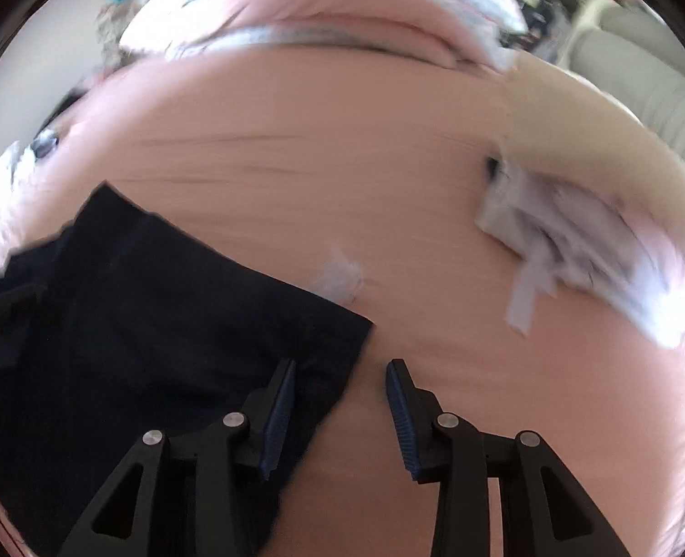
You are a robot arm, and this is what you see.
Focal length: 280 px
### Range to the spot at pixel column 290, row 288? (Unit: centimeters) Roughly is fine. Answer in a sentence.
The spot at pixel column 290, row 288 lies at roughly 12 centimeters from the camera.

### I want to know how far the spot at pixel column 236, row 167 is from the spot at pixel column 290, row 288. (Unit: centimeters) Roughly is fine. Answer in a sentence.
The direct distance between the spot at pixel column 236, row 167 and the spot at pixel column 290, row 288 works out to 10 centimeters.

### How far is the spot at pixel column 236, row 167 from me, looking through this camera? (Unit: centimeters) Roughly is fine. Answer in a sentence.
The spot at pixel column 236, row 167 is at a depth of 17 centimeters.

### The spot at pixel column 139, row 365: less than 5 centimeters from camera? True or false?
false

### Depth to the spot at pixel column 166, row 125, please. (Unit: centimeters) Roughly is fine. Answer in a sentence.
The estimated depth of the spot at pixel column 166, row 125 from the camera is 22 centimeters.

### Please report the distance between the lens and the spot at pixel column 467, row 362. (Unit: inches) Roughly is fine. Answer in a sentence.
The spot at pixel column 467, row 362 is at a depth of 4 inches.

